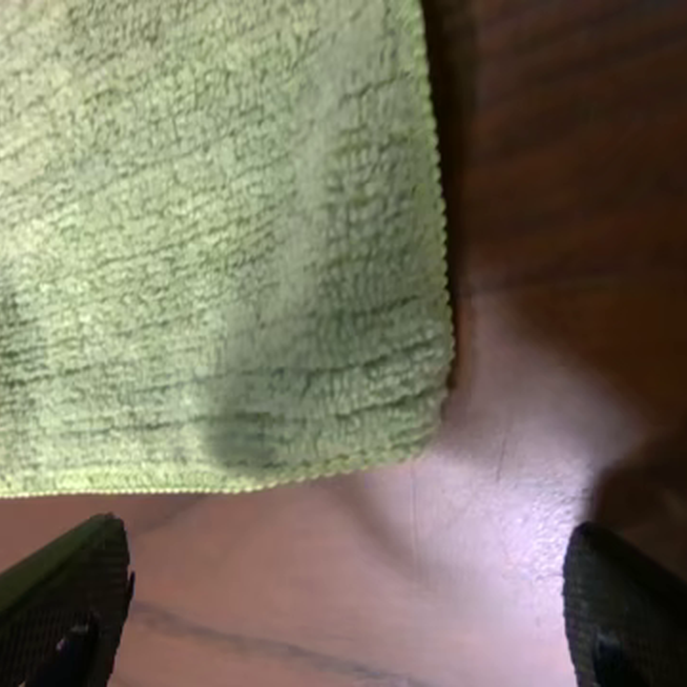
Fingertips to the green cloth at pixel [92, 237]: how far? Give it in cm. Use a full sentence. The straight-line distance between the gripper tips and the green cloth is 8.4 cm.
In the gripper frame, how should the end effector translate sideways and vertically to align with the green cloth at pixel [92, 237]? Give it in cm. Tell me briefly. Shift 5.3 cm to the left and 3.7 cm up.
